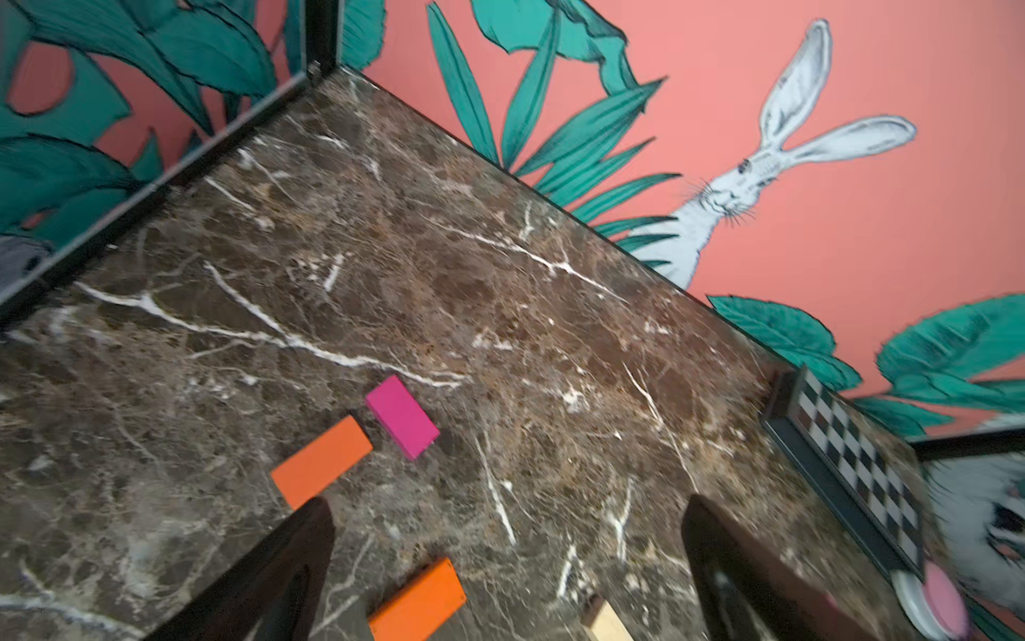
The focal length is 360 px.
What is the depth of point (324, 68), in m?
0.466
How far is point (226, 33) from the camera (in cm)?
33.8
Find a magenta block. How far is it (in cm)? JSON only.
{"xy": [393, 404], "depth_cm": 29.0}
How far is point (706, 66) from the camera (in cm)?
38.0
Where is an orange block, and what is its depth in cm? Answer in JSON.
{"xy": [336, 450], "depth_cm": 25.9}
